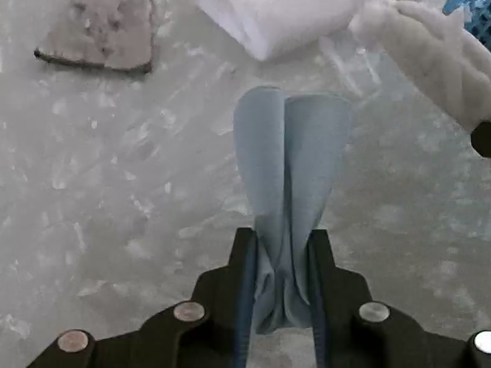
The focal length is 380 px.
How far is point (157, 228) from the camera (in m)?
0.20
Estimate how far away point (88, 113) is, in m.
0.22
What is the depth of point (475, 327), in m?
0.21
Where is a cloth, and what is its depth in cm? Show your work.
Location: (289, 142)
Edges: (264, 333), (295, 95)
Span in pixels = sqrt((295 - 264)^2 + (333 - 95)^2) = 240 px
Actual span: about 7.5 cm
Depth = focal length * actual span / span in pixels = 380 * 7.5 / 240 = 11.9 cm
